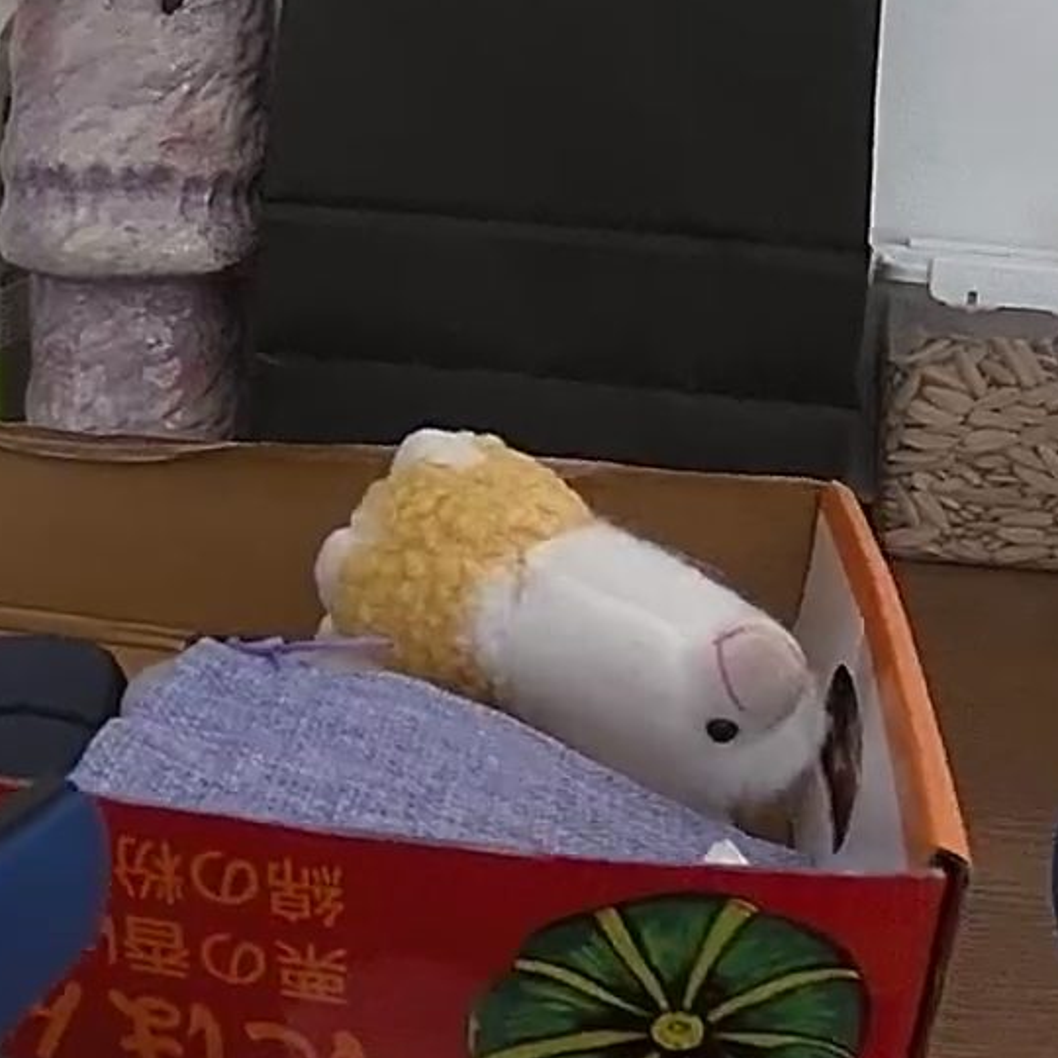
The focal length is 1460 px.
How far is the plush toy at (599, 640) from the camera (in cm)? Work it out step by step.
Real span ≈ 11.8 cm
Endpoints: (360, 503), (812, 763)
Span in the image = √((812 − 360)² + (763 − 503)²) = 521 px
Distance from the camera = focal length × real span / span in the image = 1460 × 11.8 / 521 = 33.1 cm
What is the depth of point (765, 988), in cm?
20.1
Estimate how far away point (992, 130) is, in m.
0.655
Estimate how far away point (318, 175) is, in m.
0.599
